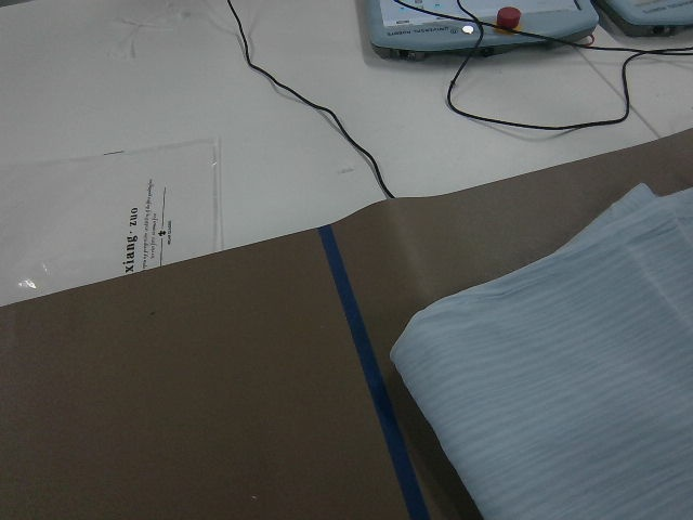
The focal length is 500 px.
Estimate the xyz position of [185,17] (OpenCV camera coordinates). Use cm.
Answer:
(-24.4, -37.1, 76.2)

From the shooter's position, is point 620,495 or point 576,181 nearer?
point 620,495

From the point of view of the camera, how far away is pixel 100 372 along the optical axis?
331 millimetres

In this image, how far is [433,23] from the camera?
66.3 cm

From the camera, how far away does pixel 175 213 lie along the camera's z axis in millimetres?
538

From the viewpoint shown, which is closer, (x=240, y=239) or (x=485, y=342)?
(x=485, y=342)

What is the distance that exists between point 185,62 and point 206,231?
31.2cm

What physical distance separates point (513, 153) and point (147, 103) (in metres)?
0.460

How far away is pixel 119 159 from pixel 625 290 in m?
0.538

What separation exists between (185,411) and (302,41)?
0.568 meters

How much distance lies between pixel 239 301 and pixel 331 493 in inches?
5.57

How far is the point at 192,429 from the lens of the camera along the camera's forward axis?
306 millimetres

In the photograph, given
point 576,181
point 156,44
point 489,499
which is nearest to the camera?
point 489,499

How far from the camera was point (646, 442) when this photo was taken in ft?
0.947

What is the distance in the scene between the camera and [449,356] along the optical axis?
0.941 ft

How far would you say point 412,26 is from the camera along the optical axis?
2.169 ft

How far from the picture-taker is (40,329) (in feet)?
1.150

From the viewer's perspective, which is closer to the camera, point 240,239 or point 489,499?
point 489,499

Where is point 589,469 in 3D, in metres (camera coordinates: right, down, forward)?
(0.136, 0.116, 0.281)

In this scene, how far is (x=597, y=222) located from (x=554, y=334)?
0.319 ft

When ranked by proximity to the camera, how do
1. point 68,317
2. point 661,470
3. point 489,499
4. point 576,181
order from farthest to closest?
point 576,181 → point 68,317 → point 661,470 → point 489,499

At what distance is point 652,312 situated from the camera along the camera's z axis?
0.334 m

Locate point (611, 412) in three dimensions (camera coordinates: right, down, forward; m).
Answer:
(0.158, 0.089, 0.300)
